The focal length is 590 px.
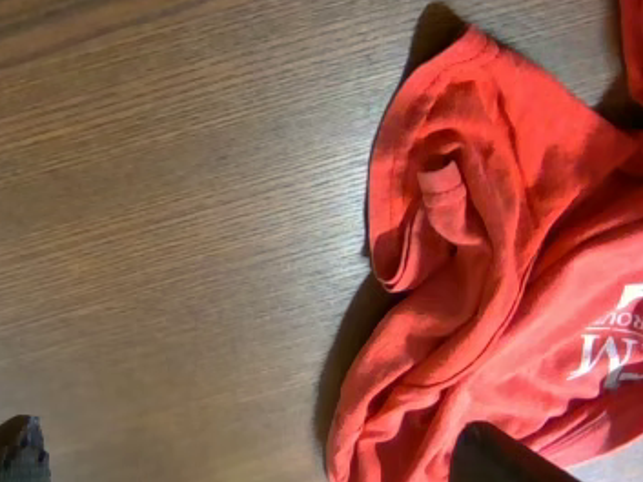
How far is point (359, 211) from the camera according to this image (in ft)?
0.83

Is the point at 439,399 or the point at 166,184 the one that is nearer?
the point at 166,184

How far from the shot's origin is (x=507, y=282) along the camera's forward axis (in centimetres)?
24.1

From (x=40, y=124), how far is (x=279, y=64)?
0.09 meters

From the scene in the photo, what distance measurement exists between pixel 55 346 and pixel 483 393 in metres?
0.21

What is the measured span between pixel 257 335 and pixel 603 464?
25.6cm

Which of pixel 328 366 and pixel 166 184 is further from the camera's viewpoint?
pixel 328 366

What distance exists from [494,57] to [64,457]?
260 millimetres

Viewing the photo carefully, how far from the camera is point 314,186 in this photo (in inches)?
9.46

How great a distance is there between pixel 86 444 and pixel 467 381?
0.18 meters

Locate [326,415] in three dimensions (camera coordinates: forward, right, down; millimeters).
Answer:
(309, 2, 90)

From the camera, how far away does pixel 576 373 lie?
33.1 cm

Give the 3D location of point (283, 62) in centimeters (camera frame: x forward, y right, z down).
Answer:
(21.2, -1.4, -6.4)

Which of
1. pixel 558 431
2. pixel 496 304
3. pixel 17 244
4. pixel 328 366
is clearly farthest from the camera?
pixel 558 431

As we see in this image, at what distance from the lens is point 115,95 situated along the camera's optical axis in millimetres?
201

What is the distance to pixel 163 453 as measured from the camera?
0.29 m

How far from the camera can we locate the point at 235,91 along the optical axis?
0.21 metres

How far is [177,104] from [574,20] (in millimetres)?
153

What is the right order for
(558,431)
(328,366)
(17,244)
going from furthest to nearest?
(558,431) → (328,366) → (17,244)

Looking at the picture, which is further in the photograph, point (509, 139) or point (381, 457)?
point (381, 457)

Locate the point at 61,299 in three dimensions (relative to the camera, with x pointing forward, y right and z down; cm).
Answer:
(23.4, -10.8, 2.4)

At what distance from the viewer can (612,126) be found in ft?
0.84

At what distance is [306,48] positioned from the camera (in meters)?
0.21
